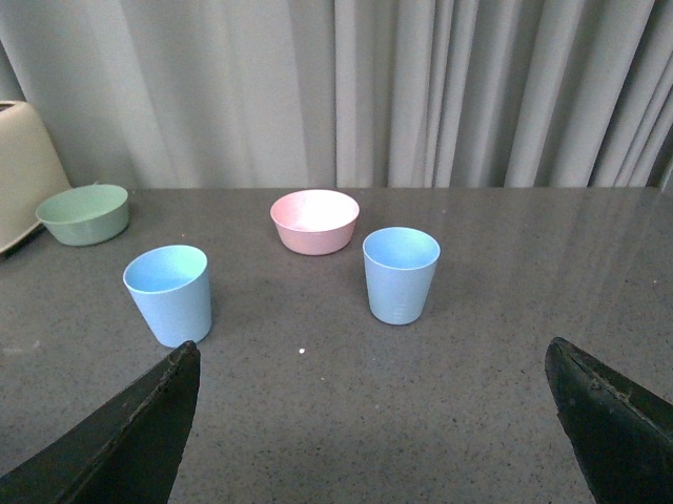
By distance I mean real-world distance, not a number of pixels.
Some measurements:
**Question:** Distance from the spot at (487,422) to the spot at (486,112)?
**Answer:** Measured in 3D, the distance from the spot at (486,112) to the spot at (487,422) is 50.4 cm.

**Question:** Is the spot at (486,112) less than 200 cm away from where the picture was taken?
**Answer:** Yep

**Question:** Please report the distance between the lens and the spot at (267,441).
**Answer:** From the lens, the spot at (267,441) is about 33.4 cm away.

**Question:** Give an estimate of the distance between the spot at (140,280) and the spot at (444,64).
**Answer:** A straight line from the spot at (140,280) to the spot at (444,64) would be 49.7 cm long.

